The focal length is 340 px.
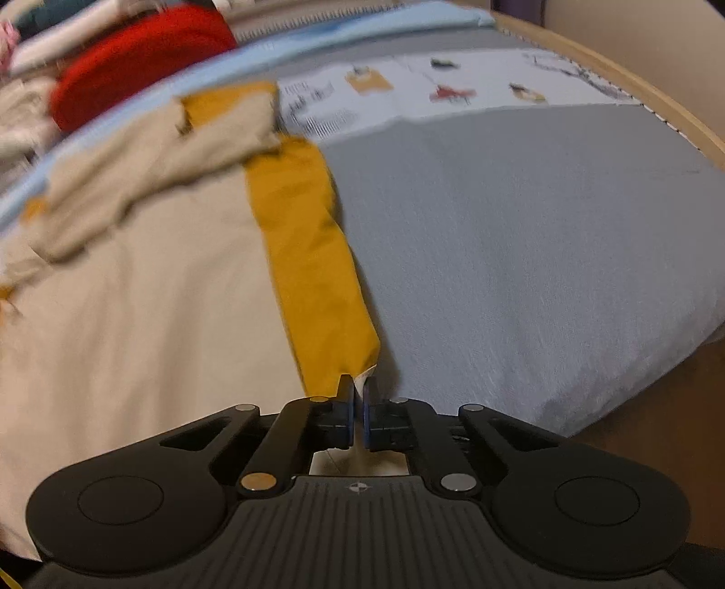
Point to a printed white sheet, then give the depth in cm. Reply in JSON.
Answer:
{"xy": [431, 91], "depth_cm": 43.3}

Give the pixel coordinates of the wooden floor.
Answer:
(656,407)

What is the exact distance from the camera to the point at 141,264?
0.923 feet

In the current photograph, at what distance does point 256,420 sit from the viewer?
8.6 centimetres

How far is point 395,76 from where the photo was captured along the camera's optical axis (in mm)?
483

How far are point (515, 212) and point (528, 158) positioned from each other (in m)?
0.102

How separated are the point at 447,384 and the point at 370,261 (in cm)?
11.1

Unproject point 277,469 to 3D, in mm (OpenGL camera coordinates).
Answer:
(-16, -33, -61)

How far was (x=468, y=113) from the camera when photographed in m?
0.380

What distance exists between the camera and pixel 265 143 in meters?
0.357

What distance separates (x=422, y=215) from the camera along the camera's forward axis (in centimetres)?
27.9

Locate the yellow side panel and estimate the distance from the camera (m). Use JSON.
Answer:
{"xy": [313, 271], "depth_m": 0.245}

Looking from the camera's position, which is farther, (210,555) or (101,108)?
(101,108)

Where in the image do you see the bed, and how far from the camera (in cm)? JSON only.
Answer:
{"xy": [520, 236], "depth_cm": 25.4}

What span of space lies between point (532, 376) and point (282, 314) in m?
0.172

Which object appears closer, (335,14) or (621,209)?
(621,209)

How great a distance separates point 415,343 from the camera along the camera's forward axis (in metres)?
0.215

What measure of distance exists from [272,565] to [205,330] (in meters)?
0.223

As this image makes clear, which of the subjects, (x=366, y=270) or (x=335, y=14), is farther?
(x=335, y=14)

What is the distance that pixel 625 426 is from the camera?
0.535 feet

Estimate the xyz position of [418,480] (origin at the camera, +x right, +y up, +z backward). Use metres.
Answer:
(0.011, -0.033, -0.058)
